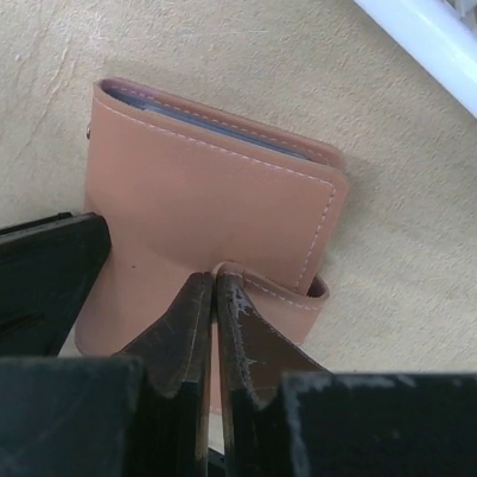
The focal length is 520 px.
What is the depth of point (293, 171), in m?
0.140
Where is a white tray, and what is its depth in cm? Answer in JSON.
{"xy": [425, 13], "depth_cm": 8.7}
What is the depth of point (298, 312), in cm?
15.2
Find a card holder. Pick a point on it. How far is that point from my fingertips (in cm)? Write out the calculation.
Where the fingertips would meet: at (216, 290), depth ≈ 14.8 cm
Card holder: at (215, 189), depth ≈ 14.6 cm
Forward = object depth - fingertip depth = 14.6 - 14.8 = -0.2 cm
Right of the fingertips ≈ 0.0 cm
Down from the fingertips ≈ -2.9 cm
Straight-line distance = √(forward² + right² + down²) = √((-0.2)² + 0.0² + (-2.9)²) = 2.9 cm
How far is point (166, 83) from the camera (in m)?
0.152
